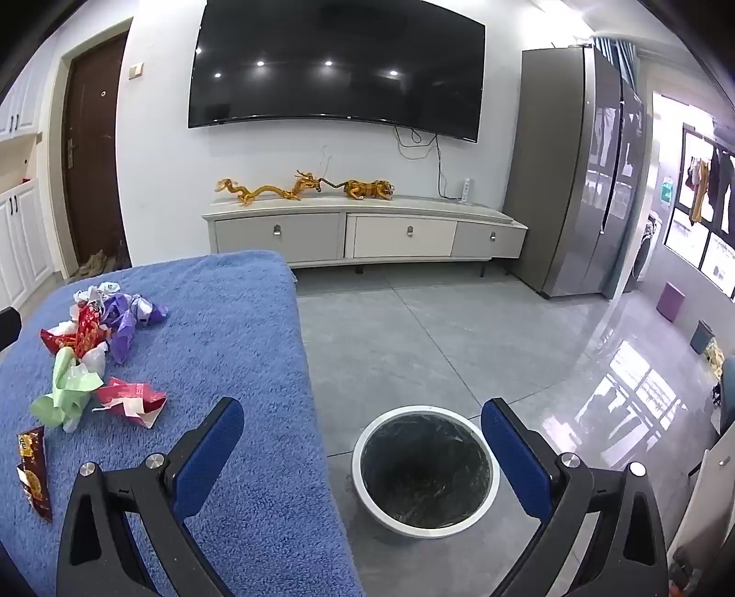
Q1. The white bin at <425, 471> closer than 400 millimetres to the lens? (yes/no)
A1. no

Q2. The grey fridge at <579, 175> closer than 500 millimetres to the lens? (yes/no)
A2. no

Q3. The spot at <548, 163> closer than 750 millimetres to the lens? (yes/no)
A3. no

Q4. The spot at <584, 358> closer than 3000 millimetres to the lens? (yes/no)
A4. yes

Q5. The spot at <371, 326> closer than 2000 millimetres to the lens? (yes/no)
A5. yes

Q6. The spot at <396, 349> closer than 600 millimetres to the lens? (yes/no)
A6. no

